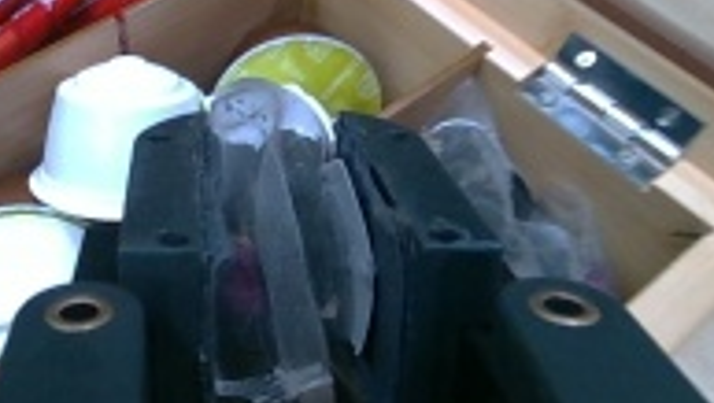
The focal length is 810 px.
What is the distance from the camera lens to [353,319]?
89 mm

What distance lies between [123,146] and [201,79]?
0.06 m

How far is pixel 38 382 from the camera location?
0.06 meters

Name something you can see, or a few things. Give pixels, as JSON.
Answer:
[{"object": "clear tea bag", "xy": [275, 319]}]

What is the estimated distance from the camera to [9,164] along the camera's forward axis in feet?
0.70

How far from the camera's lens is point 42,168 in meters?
0.20

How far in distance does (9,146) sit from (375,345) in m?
0.16

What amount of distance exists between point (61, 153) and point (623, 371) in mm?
159

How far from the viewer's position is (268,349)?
8.4cm

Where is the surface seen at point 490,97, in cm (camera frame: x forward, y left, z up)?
(22.1, -3.4, 2.8)

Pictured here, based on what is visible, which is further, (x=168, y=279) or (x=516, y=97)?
(x=516, y=97)

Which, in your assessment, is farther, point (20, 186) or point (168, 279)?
point (20, 186)

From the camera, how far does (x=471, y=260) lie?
0.264ft

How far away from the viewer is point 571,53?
21.5 centimetres

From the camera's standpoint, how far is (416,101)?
0.20m

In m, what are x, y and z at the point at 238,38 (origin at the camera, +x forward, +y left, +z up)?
(0.248, 0.037, 0.051)

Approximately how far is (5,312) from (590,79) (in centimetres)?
15.3
